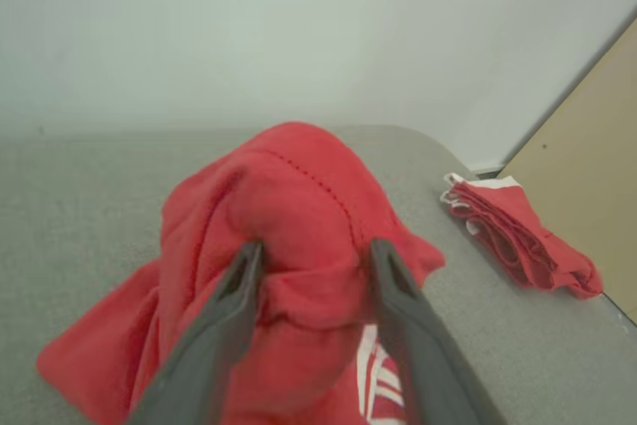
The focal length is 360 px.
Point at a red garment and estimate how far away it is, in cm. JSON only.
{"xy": [544, 264], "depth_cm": 33.5}
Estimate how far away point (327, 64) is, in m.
0.557
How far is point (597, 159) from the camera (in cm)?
102.2
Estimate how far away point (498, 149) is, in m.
1.118
